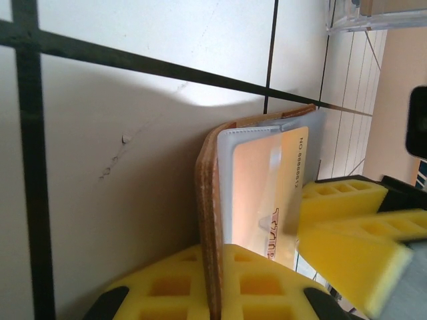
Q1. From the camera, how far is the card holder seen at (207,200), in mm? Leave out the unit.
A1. 63

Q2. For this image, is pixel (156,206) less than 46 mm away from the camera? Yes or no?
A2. no

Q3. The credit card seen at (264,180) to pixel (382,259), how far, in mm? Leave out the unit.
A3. 56

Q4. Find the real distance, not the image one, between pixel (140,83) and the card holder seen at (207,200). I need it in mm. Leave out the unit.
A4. 33

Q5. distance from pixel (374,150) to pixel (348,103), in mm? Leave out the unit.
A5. 406

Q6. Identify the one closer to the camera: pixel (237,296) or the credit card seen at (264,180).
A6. pixel (237,296)

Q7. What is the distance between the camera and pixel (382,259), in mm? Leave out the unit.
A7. 102

